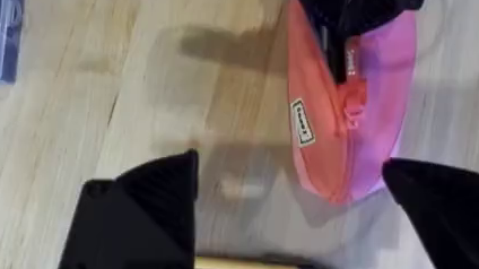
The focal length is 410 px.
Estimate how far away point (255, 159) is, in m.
0.369
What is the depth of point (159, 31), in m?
0.399
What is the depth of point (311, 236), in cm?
35.3
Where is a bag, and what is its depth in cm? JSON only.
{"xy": [346, 116], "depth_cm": 27.0}
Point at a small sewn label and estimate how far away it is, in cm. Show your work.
Position in the image: (304, 129)
Opposite edges: (296, 99), (308, 145)
Size in the image = sqrt((308 - 296)**2 + (145 - 99)**2) = 48 px
Physical size ~ 3.6 cm
Distance from the camera = focal length * physical size / size in the image = 410 * 3.6 / 48 = 30.8 cm
